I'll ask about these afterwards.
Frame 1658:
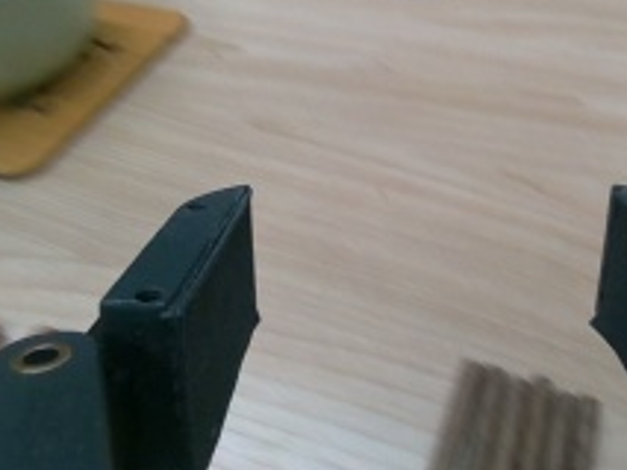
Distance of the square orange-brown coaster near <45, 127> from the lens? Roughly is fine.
~307 mm
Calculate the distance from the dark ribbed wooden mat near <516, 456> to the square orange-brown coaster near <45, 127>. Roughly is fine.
~248 mm
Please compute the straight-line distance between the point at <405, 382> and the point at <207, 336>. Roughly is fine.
~137 mm
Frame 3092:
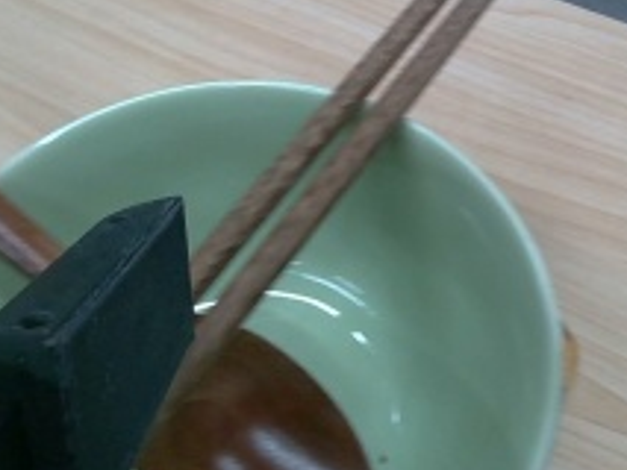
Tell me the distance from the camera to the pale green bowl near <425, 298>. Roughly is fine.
~158 mm
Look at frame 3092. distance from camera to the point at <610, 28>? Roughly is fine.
~279 mm
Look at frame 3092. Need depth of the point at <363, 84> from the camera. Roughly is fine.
~148 mm
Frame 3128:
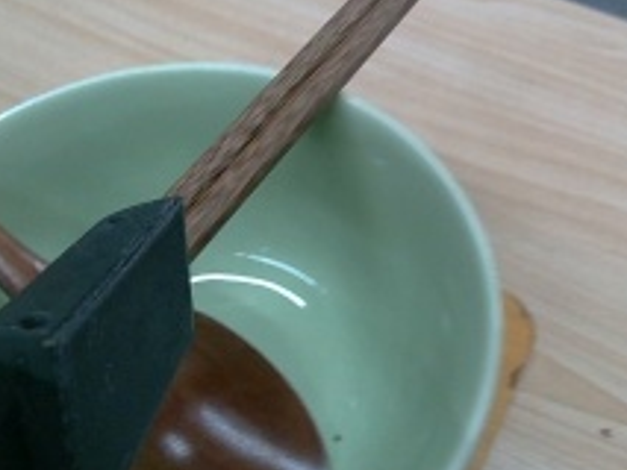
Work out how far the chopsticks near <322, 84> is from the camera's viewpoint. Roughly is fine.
~145 mm
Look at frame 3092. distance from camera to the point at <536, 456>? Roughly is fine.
~105 mm
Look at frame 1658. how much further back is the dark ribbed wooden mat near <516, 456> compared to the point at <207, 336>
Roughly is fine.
~100 mm
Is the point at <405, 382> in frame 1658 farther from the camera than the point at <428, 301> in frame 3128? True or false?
true
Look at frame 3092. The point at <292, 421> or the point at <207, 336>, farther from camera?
the point at <292, 421>
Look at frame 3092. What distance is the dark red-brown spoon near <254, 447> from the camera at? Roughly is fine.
~141 mm
